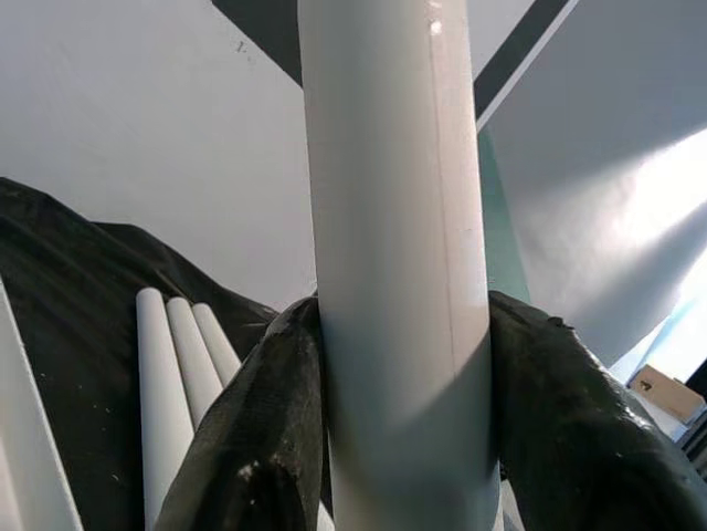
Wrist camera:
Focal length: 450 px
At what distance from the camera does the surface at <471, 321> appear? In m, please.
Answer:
approximately 0.078 meters
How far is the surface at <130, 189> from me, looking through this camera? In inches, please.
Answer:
approximately 21.6 inches
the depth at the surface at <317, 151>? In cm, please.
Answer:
approximately 8.3 centimeters
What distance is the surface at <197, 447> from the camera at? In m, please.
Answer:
approximately 0.060 meters
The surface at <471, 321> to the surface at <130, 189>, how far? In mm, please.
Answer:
approximately 570 millimeters
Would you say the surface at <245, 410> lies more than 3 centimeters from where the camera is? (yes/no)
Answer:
yes
